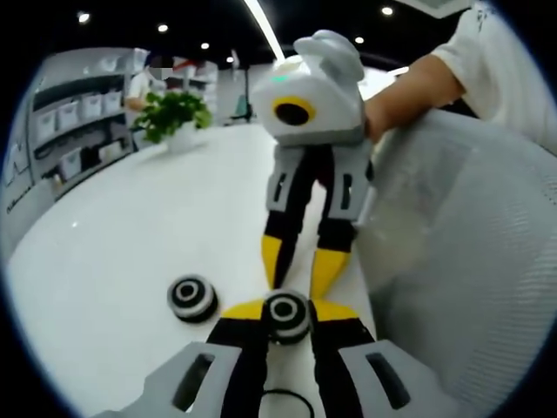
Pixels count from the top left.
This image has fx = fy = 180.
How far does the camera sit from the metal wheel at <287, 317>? 11.3 cm or so.
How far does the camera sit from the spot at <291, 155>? 15.4 cm or so.
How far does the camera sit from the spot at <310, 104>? 9.6 cm or so.
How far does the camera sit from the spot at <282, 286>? 15.9 cm or so.
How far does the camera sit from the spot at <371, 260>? 19.6 cm or so.
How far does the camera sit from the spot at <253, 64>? 382.0 cm or so.
